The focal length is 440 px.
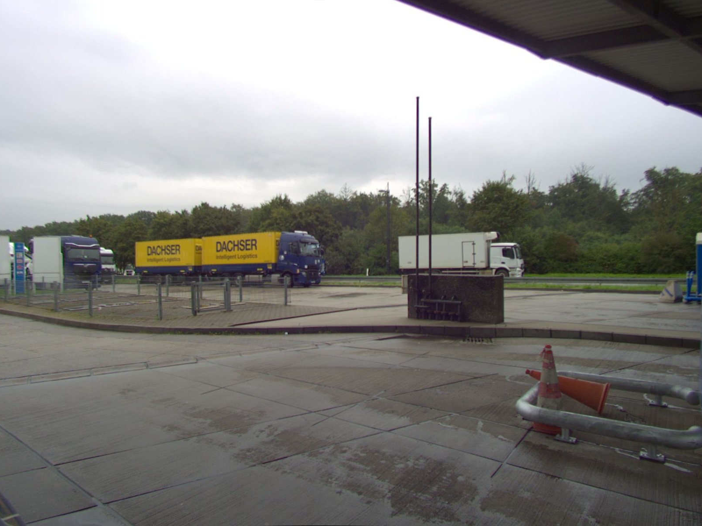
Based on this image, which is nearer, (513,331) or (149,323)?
(513,331)

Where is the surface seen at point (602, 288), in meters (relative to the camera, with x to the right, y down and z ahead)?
(12.79, 1.28, 23.30)

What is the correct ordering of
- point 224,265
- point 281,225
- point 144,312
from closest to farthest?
point 144,312, point 224,265, point 281,225

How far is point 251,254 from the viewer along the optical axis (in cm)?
3240

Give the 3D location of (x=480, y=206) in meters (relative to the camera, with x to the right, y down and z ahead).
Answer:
(13.16, -5.60, 45.73)

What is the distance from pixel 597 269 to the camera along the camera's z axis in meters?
40.6

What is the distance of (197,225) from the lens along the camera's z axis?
5877 cm

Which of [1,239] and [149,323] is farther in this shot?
[1,239]

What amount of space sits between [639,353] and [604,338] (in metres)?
1.14

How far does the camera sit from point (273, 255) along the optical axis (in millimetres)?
31366

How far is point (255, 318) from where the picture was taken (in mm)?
11153

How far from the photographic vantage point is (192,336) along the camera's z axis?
31.1ft

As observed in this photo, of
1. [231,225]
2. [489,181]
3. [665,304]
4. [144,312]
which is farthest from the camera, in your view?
[231,225]

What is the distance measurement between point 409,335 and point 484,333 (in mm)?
1531

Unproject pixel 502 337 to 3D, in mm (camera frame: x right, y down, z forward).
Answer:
(3053, 1475, 9111)

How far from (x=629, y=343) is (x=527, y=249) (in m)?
34.9

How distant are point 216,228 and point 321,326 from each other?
51.2m

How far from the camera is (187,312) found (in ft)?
41.2

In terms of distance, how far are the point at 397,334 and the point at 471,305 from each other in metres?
1.93

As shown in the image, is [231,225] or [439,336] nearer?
[439,336]

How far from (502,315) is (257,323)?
5.52 meters

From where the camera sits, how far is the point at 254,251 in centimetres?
3223

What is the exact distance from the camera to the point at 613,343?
811 centimetres
